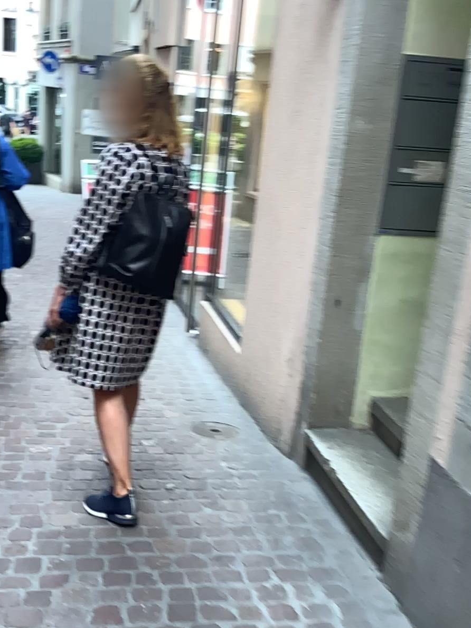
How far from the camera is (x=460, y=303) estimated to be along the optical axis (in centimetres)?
231

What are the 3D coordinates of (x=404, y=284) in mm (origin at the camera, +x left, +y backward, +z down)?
(-695, -3522, -121)

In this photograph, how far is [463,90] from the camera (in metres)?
2.40

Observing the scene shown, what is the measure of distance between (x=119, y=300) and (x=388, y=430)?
49.4 inches

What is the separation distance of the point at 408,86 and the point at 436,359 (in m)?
1.36

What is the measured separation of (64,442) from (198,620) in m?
1.61

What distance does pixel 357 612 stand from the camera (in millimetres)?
2557

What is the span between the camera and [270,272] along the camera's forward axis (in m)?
4.24

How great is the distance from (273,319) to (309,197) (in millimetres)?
648

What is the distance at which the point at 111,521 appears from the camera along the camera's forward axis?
301 cm

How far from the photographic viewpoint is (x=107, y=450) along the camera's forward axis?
302 centimetres

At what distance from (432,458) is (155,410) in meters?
2.24

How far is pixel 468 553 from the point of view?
221 centimetres

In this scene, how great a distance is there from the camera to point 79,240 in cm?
288

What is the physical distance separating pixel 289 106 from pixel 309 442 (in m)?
1.65

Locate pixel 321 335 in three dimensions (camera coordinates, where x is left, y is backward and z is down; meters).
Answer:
(-0.36, -3.54, 0.09)

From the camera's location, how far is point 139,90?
2.92 metres

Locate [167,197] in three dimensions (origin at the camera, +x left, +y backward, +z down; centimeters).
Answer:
(23, -291, -40)
